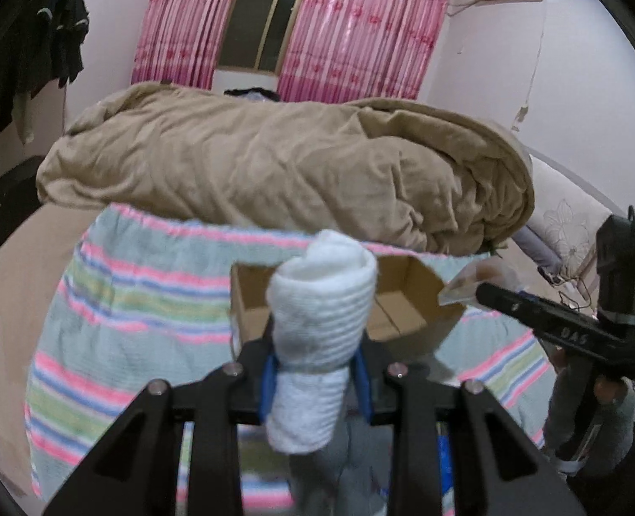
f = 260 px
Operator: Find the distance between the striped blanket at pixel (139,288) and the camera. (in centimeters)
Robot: 25.9
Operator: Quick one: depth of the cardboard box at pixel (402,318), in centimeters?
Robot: 33.4
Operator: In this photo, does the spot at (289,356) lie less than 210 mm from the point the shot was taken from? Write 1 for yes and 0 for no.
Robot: 1
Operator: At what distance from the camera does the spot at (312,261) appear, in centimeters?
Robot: 9.1
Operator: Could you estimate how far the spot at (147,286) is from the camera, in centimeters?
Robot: 26.5
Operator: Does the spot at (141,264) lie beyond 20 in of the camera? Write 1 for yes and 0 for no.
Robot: 0
